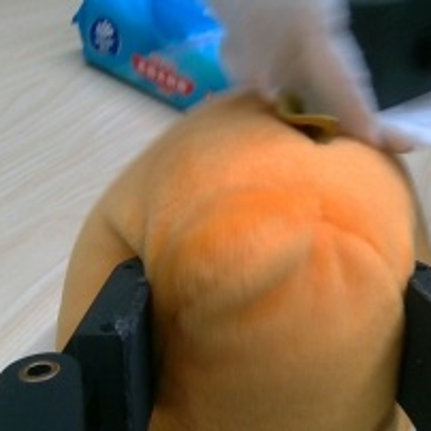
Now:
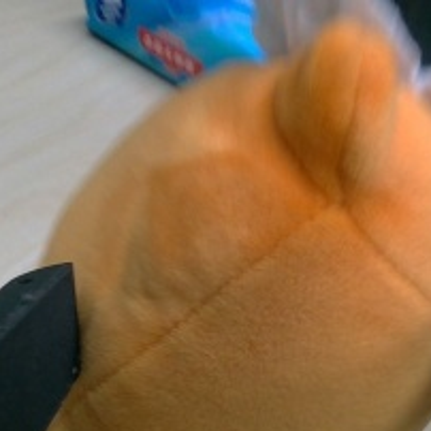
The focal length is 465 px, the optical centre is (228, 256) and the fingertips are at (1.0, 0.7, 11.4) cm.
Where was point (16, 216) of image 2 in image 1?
[30, 241]
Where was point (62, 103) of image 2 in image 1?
[66, 132]
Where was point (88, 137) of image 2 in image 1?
[92, 162]
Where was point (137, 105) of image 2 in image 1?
[136, 127]
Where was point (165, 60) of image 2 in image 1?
[158, 82]
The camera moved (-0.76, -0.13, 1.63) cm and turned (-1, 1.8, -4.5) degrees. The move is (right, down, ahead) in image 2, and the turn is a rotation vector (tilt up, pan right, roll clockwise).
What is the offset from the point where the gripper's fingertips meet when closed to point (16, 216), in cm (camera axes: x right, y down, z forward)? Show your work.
Match in image 1: (30, 241)
Lens distortion: small
Corrected for the turn = (30, 241) rotated by (1, -1.8, 4.5) degrees = (14, 216)
Disparity in x = 14 − 16 = -2 px, too small to triangulate
Depth ≈ 22.1 cm
Right of the camera = (x − centre x) × depth / focal length = (16 − 228) × 22.1 / 465 = -10.1 cm
Down from the camera = (y − centre y) × depth / focal length = (216 − 256) × 22.1 / 465 = -1.9 cm
From the fingertips = (right, down, depth) − fingertips = (-10.1, -1.9, 22.1) − (1.0, 0.7, 11.4) = (-11.1, -2.6, 10.7) cm
Would closing now pinch that exact spot? no
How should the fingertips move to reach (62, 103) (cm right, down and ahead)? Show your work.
Match in image 1: (66, 132)
Lens distortion: small
Corrected for the turn = (66, 132) rotated by (1, -1.8, 4.5) degrees = (59, 109)
Disparity in y = 109 − 103 = 6 px, too small to triangulate
Depth ≈ 29.4 cm
Right of the camera = (x − centre x) × depth / focal length = (62 − 228) × 29.4 / 465 = -10.5 cm
Down from the camera = (y − centre y) × depth / focal length = (103 − 256) × 29.4 / 465 = -9.7 cm
From the fingertips = (right, down, depth) − fingertips = (-10.5, -9.7, 29.4) − (1.0, 0.7, 11.4) = (-11.5, -10.4, 18.0) cm
Would closing now pinch that exact spot? no
